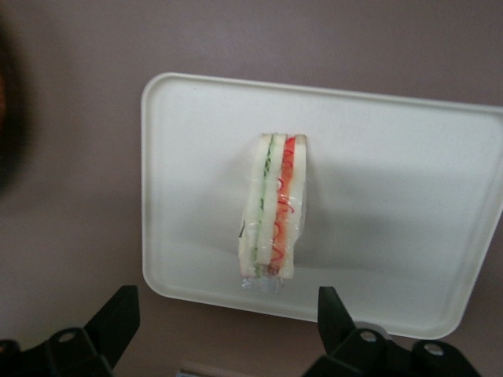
Q1. Find the triangular white-bread sandwich and give the pixel. Not visible? Then just say "None".
A1. x=273, y=208

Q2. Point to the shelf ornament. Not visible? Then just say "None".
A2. None

